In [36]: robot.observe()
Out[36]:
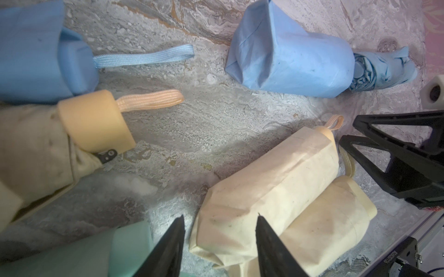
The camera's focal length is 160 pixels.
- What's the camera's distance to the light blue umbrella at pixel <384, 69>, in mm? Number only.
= 203
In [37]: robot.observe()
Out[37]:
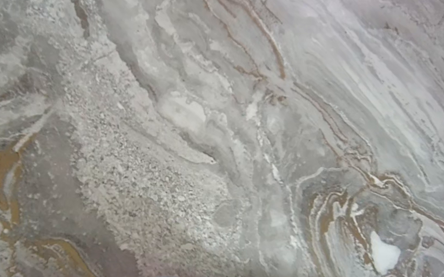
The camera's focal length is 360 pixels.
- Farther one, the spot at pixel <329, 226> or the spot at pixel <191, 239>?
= spot at pixel <329, 226>
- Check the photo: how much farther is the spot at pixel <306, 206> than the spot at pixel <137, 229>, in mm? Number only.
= 45
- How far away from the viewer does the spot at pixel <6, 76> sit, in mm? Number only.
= 140
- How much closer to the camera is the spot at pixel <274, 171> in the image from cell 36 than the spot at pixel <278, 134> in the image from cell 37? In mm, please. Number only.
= 60
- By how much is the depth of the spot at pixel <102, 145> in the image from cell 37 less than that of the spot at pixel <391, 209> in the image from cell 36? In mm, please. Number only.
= 154
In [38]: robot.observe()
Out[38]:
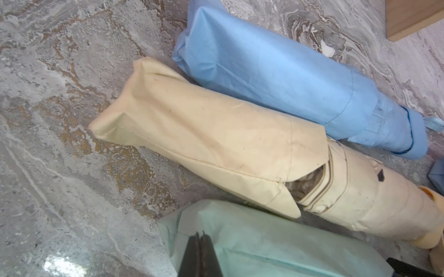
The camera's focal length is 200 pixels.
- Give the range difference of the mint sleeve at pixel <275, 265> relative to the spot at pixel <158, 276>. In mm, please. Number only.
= -27
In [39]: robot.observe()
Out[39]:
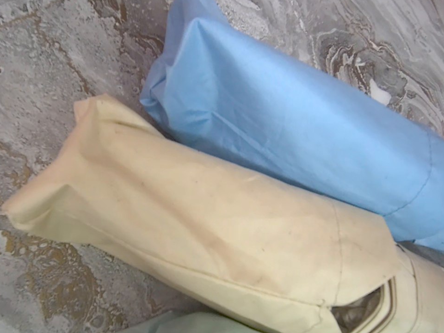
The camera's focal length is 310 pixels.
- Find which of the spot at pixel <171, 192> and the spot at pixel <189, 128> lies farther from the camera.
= spot at pixel <189, 128>
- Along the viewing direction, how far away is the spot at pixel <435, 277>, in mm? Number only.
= 174
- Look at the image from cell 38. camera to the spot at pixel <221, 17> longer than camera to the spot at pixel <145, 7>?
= No.
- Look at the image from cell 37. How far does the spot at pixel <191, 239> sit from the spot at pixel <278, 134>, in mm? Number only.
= 70
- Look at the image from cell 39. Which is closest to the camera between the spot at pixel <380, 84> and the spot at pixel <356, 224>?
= spot at pixel <356, 224>
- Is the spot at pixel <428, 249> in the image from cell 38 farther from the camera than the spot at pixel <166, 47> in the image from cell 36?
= Yes.
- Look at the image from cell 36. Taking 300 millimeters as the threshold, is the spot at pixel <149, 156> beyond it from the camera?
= No.
